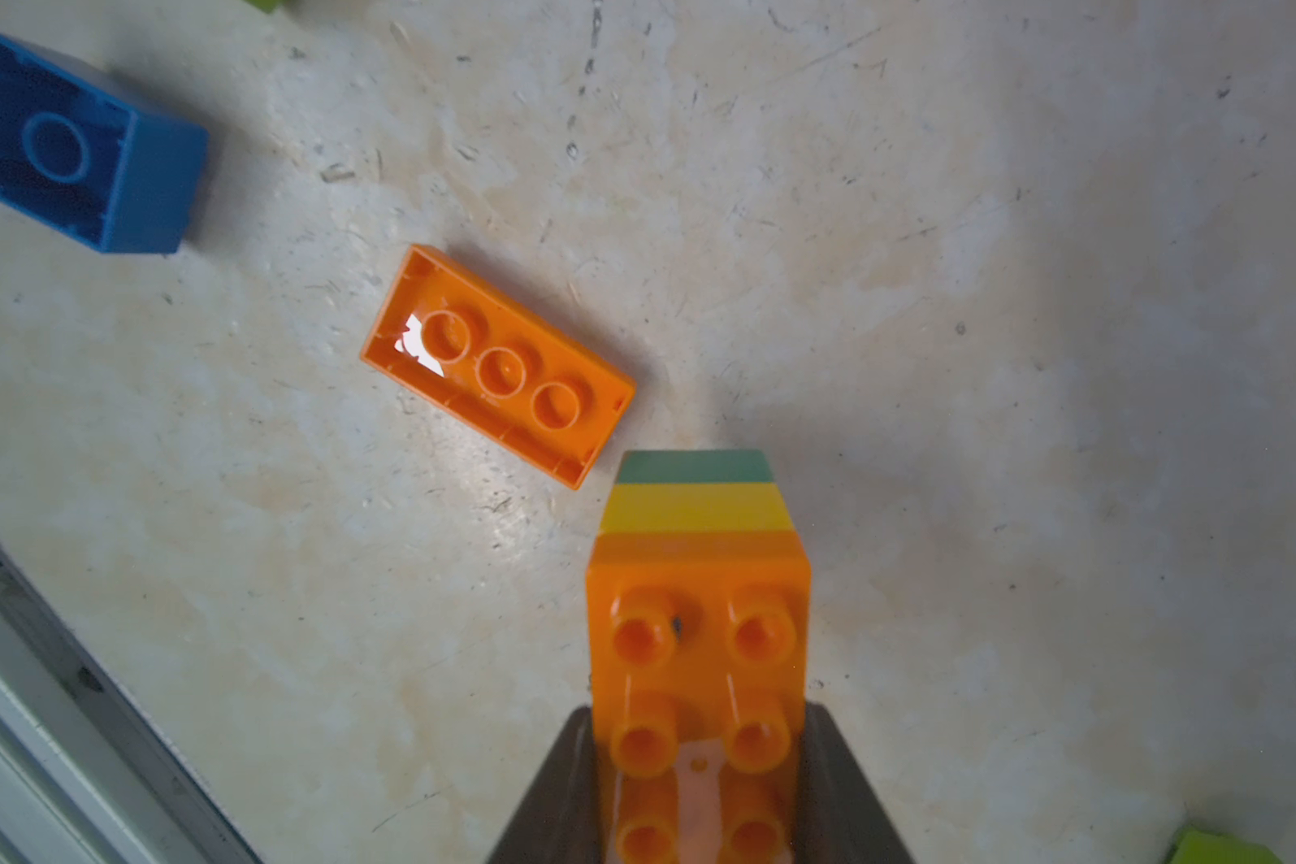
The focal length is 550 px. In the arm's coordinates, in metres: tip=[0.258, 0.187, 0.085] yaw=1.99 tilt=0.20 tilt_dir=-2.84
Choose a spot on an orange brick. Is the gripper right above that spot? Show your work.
Orange brick: pixel (456, 340)
Where the gripper would land: (705, 719)
Error right in the picture ≈ -0.064 m
Error up in the picture ≈ 0.051 m
Picture right, in the arm's axes = (cos(yaw), sin(yaw)) = (cos(1.99), sin(1.99)) = (-0.407, 0.913)
Picture up, in the arm's axes = (-sin(yaw), cos(yaw)) = (-0.913, -0.407)
Move = error right × picture right + error up × picture up = -0.064 × (-0.407, 0.913) + 0.051 × (-0.913, -0.407) = (-0.021, -0.079) m
Target = tip + move = (0.258, 0.187) + (-0.021, -0.079) = (0.237, 0.108) m
Length of the move = √((-0.021)² + (-0.079)²) = 0.082 m
Lined up (within 0.02 m)? 0.082 ≥ 0.02, so no
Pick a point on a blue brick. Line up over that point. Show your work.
Blue brick: pixel (82, 154)
Where the gripper would land: (705, 719)
Error right in the picture ≈ -0.136 m
Error up in the picture ≈ 0.092 m
Picture right, in the arm's axes = (cos(yaw), sin(yaw)) = (cos(1.99), sin(1.99)) = (-0.407, 0.913)
Picture up, in the arm's axes = (-sin(yaw), cos(yaw)) = (-0.913, -0.407)
Move = error right × picture right + error up × picture up = -0.136 × (-0.407, 0.913) + 0.092 × (-0.913, -0.407) = (-0.029, -0.162) m
Target = tip + move = (0.258, 0.187) + (-0.029, -0.162) = (0.229, 0.025) m
Length of the move = √((-0.029)² + (-0.162)²) = 0.165 m
Lined up already (within 0.02 m)? 0.165 ≥ 0.02, so no
